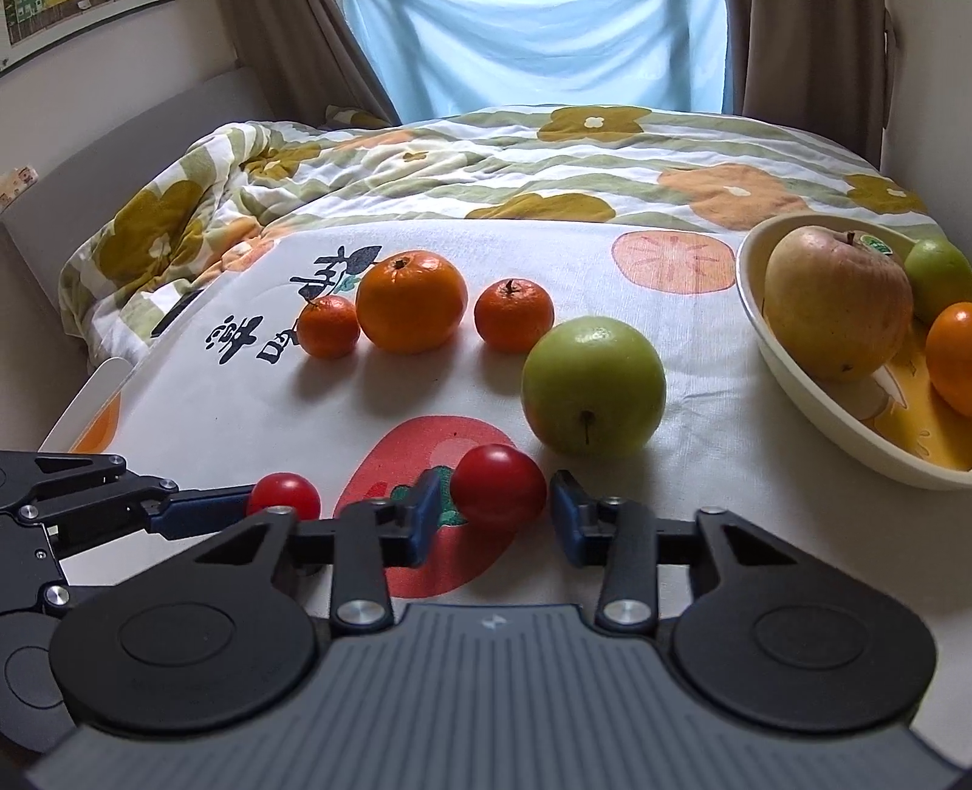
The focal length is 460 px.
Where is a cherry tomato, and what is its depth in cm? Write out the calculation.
Location: (497, 487)
Edge pixels: (491, 527), (506, 445)
Size in the image = sqrt((506 - 491)^2 + (527 - 445)^2) = 83 px
Physical size: about 2.9 cm
Depth = focal length * physical size / size in the image = 460 * 2.9 / 83 = 16.1 cm
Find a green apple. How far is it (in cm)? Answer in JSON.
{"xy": [592, 393], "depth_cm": 15.0}
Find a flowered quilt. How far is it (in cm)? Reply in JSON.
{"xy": [251, 185], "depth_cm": 97.0}
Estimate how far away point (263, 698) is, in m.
0.04
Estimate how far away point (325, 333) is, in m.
0.23
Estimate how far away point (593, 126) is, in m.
0.97
